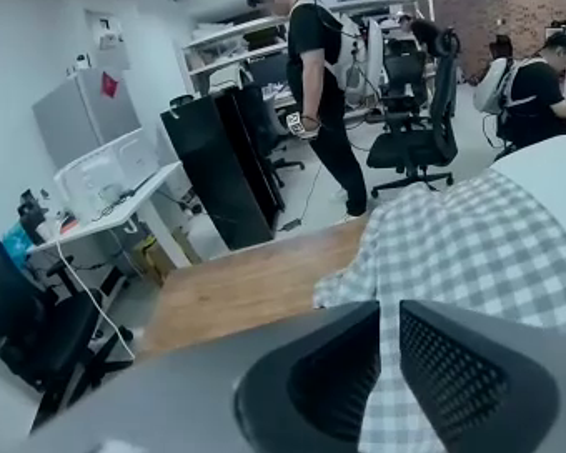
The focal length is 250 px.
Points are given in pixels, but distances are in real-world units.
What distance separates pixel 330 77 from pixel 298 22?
1.030 feet

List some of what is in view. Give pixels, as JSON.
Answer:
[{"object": "pillowcase", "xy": [485, 265]}]

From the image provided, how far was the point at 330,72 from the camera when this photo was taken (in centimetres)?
113.9

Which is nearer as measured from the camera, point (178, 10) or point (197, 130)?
point (197, 130)

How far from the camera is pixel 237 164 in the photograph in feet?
5.074

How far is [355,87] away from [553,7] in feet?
11.957

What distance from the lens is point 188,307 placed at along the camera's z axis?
1.753 feet

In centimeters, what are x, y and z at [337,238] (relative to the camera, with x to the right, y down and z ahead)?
(10.9, 2.8, 53.1)

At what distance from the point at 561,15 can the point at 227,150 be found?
168.38 inches

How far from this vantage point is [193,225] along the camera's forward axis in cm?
240.0

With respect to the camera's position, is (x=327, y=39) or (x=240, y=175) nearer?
(x=327, y=39)

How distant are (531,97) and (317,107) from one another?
125.8 cm

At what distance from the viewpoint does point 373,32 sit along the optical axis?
990 millimetres

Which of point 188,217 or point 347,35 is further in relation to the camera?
point 188,217

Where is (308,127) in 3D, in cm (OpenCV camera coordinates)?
(10.1, -46.0, 115.2)

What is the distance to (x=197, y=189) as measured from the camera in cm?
164.0

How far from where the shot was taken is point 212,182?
63.52 inches

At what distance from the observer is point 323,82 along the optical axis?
117.1cm
